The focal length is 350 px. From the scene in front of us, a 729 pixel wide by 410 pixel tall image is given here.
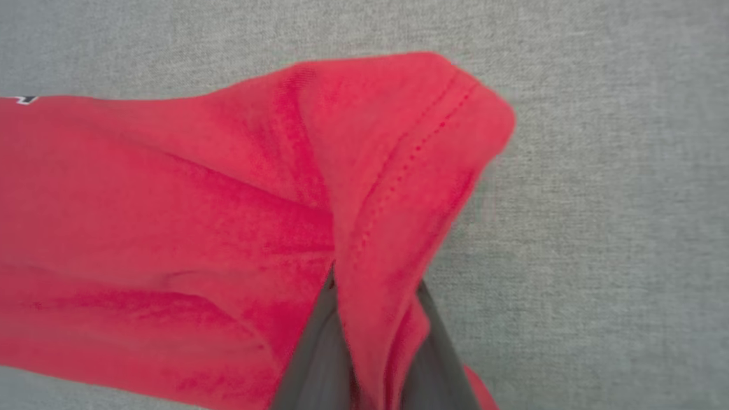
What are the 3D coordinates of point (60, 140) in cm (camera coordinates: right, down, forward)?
(-14.8, -3.1, 16.1)

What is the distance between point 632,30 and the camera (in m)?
0.118

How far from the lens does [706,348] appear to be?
0.352ft

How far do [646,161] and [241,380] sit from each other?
171mm

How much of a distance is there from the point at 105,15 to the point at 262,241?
15.3 centimetres

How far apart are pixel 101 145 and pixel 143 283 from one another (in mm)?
67

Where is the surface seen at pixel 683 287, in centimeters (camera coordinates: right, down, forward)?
(10.4, 2.7, 11.0)

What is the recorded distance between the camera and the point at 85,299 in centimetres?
15.9

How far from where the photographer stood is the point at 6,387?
0.616 ft

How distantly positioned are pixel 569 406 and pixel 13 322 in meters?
0.253

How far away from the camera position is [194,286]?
144 mm

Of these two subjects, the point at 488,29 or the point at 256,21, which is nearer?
the point at 488,29

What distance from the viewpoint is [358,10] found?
14.0 centimetres

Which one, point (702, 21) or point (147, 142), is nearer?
point (702, 21)

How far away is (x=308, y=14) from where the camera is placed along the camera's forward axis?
14.5cm

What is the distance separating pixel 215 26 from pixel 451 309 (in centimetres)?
16.0

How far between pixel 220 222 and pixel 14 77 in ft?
0.563

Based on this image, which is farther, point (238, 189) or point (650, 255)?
point (238, 189)

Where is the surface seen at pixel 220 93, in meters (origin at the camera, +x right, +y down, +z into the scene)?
(-0.061, -0.048, 0.145)

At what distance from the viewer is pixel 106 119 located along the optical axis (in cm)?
15.6

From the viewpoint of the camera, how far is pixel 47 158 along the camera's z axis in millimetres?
162
